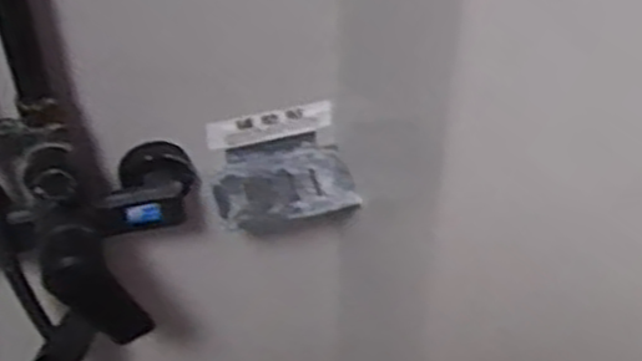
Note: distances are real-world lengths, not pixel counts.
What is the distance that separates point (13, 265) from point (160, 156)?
0.140 metres

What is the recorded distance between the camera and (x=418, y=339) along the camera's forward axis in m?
1.004

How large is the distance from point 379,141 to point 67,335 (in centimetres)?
30.4

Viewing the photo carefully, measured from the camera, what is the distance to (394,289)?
3.084 feet

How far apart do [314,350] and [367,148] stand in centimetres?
27.2

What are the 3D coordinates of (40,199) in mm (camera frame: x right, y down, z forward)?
(-199, 14, 674)

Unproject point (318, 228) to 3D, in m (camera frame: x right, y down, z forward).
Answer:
(-0.002, 0.044, 0.847)

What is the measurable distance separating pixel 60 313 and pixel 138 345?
15.4 centimetres

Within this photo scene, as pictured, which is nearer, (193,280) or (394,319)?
(193,280)

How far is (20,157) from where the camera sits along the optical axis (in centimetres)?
68.3

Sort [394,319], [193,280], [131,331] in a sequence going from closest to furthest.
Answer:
[131,331]
[193,280]
[394,319]

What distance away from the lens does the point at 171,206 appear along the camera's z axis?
73.8 centimetres

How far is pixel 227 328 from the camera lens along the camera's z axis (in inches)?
36.52

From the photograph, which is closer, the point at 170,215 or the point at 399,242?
the point at 170,215

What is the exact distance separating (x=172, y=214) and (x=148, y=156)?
0.050m

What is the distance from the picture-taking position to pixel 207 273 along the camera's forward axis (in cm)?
85.6

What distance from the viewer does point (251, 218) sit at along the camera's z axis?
753mm

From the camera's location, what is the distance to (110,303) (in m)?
0.707

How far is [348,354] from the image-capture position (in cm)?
98.4

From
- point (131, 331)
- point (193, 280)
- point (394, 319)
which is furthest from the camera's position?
point (394, 319)

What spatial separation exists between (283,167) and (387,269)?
0.188m

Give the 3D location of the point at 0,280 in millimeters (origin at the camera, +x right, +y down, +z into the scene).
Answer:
(-251, 79, 743)

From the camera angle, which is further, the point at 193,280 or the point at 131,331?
the point at 193,280
